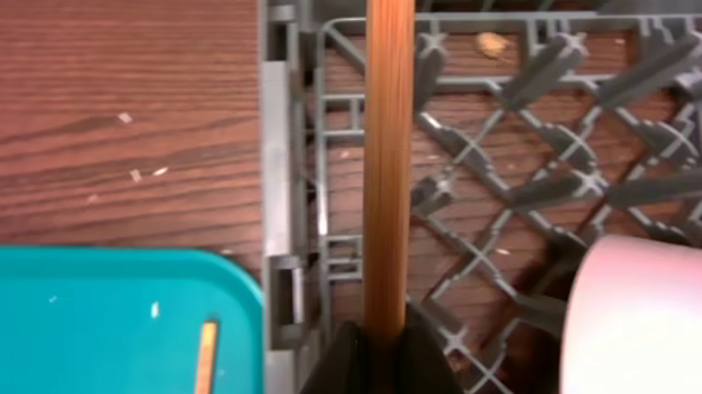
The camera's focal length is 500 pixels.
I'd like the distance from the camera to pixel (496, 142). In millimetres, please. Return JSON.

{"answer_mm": 262}

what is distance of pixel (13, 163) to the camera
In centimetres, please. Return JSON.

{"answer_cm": 27.2}

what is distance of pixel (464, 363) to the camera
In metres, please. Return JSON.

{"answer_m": 0.246}

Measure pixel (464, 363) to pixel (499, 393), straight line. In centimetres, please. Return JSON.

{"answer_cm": 2.3}

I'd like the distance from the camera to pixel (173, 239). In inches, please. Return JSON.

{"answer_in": 10.5}

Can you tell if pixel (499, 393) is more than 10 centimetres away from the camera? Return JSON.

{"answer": true}

